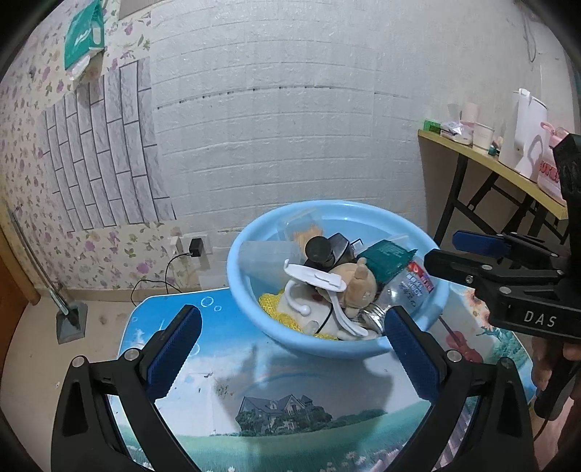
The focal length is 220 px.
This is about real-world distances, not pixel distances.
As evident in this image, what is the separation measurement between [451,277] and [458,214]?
108.3 centimetres

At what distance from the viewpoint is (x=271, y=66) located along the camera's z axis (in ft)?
1.589

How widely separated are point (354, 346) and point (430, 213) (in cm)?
94.1

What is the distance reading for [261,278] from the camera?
0.782 feet

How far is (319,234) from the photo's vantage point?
331 millimetres

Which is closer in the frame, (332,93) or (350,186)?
(332,93)

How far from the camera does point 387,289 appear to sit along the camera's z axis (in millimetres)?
195

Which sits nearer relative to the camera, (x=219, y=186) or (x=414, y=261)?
(x=414, y=261)

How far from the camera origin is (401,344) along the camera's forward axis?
84 mm

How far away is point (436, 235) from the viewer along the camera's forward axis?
80.9 cm

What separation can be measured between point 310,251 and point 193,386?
7.90 inches

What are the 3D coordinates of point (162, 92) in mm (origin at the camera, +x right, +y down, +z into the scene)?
(-386, -449, 465)

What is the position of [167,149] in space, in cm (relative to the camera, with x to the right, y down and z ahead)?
(-39.3, -29.4, 57.9)

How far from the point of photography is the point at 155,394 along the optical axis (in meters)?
0.055

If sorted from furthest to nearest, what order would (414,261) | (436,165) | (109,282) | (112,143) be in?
(109,282) > (436,165) > (112,143) > (414,261)

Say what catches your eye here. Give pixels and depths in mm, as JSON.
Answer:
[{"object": "small table", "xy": [232, 367], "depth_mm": 221}, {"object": "blue bowl", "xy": [432, 309], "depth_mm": 164}]

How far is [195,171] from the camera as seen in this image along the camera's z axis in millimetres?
642

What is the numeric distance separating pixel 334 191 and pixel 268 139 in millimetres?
286
